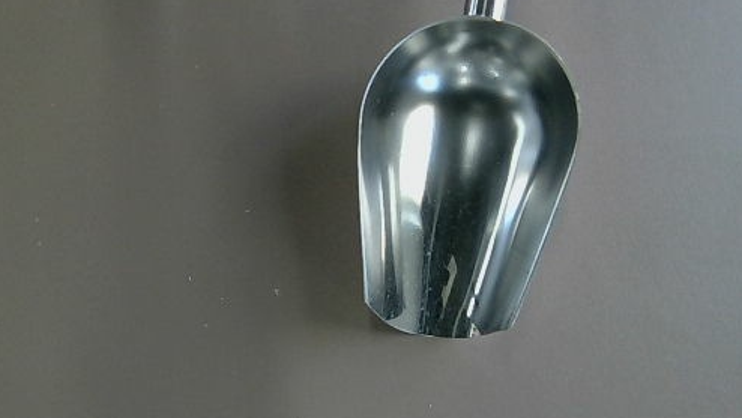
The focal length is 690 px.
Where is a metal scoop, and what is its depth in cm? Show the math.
Location: (469, 107)
Edges: (364, 99), (576, 99)
Size in the image = 576 − 364 = 212 px
True size ≈ 9.1 cm
Distance from the camera = focal length × true size ÷ size in the image = 690 × 9.1 ÷ 212 = 29.6 cm
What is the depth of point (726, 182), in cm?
33.7
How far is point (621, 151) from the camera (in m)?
0.340
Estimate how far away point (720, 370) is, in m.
0.331
